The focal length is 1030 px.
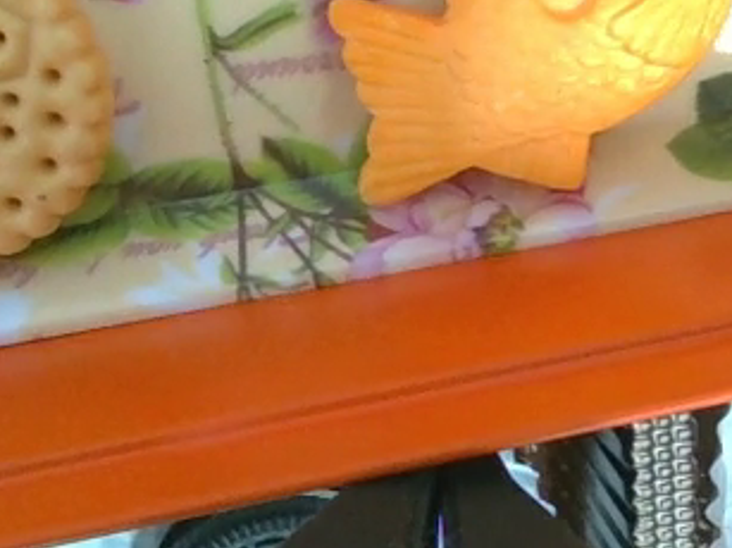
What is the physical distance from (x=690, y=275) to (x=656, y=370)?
0.92 inches

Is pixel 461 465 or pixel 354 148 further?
pixel 354 148

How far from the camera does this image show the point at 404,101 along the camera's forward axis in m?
0.140

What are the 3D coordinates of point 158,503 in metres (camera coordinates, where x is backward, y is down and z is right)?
(-0.108, 0.024, -0.021)

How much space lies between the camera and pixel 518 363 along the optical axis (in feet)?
0.384

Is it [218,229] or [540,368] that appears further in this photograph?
[218,229]

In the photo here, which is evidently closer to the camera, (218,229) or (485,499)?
(485,499)

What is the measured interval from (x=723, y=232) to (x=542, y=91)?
34mm

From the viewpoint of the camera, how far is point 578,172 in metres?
0.143

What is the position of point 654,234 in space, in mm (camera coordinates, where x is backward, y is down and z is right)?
(-146, -6, 42)

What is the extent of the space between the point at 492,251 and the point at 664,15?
40 mm

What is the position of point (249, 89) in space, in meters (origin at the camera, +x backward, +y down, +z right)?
(-0.146, -0.026, -0.016)

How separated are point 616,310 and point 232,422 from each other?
0.048 m

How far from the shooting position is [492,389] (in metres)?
0.114

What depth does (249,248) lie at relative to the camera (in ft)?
0.492

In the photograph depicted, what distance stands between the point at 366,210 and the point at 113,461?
0.178 ft

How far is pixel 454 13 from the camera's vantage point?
5.33 inches

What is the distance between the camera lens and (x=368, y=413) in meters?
0.114

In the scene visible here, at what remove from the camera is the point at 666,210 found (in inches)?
5.83

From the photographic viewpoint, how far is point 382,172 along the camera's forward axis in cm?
14.4

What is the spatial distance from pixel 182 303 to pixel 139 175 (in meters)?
0.019
